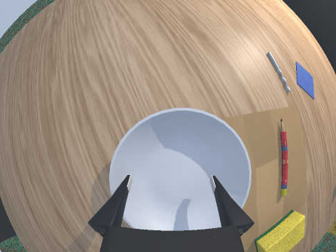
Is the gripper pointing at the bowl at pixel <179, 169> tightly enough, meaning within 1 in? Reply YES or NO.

YES.

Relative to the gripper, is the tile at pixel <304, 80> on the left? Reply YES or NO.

NO.

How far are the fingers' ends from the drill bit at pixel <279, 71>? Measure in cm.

Distance is 25.9 cm.

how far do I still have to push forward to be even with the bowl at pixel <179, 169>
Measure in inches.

Something like 0.9 in.

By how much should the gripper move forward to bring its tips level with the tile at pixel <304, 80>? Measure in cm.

Roughly 12.0 cm.

